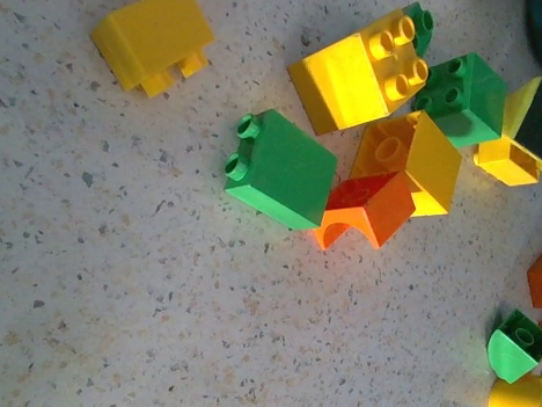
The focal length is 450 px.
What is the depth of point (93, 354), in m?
0.14
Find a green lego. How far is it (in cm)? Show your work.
Position in the image: (280, 172)
Edges: (238, 145), (327, 194)
Apparent span = √((327 - 238)² + (194 - 145)²) = 102 px
Physical span ≈ 4.0 cm
Depth = focal length · physical span / apparent span = 450 · 4.0 / 102 = 17.6 cm
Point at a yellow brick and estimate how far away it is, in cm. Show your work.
Position in the image: (161, 31)
Edges: (110, 66), (203, 17)
Apparent span = √((203 - 110)² + (66 - 17)²) = 105 px
Physical span ≈ 3.4 cm
Depth = focal length · physical span / apparent span = 450 · 3.4 / 105 = 14.6 cm
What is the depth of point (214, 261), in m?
0.17
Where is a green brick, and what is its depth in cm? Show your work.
Position in the image: (519, 344)
Edges: (494, 370), (537, 325)
Apparent span = √((537 - 494)² + (370 - 325)²) = 62 px
Physical span ≈ 4.3 cm
Depth = focal length · physical span / apparent span = 450 · 4.3 / 62 = 31.2 cm
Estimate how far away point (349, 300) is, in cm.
21.5
